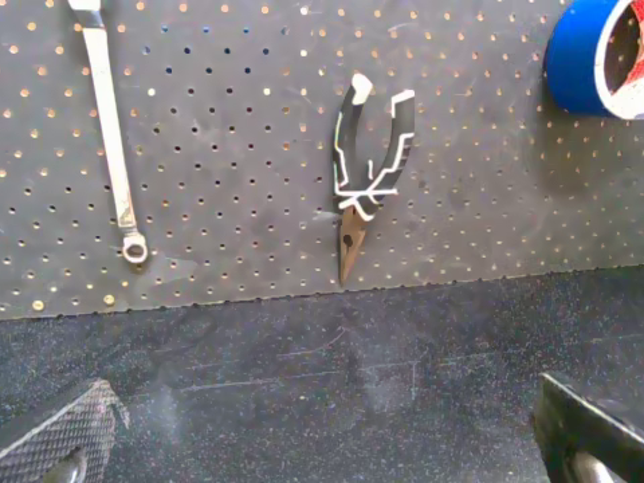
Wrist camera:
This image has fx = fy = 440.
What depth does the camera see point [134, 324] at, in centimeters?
34

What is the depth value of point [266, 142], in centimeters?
32

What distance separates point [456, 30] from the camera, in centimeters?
31

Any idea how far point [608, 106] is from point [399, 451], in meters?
0.28

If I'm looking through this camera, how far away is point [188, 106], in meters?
0.29

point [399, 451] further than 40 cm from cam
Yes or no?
No.

